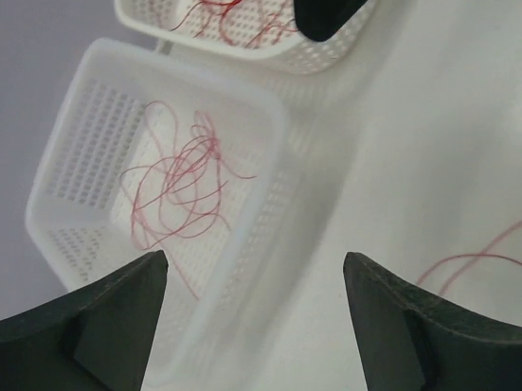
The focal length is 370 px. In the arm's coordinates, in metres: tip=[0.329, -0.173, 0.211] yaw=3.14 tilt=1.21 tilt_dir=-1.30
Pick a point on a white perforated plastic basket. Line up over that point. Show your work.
White perforated plastic basket: pixel (78, 210)
Going straight down, the gripper lands at: (403, 281)
Gap right in the image ≈ -0.412 m
Gap up in the image ≈ 0.112 m
Image right, in the arm's axes = (cos(yaw), sin(yaw)) = (cos(3.14), sin(3.14)) = (-1.000, 0.002)
Image up, in the arm's axes = (-sin(yaw), cos(yaw)) = (-0.002, -1.000)
Move = gap right × image right + gap up × image up = -0.412 × (-1.000, 0.002) + 0.112 × (-0.002, -1.000) = (0.412, -0.113) m
Target = tip + move = (0.329, -0.173) + (0.412, -0.113) = (0.741, -0.286) m
Distance to move = √(0.412² + (-0.113)²) = 0.427 m
Already lined up (within 0.02 m)? 0.427 ≥ 0.02, so no
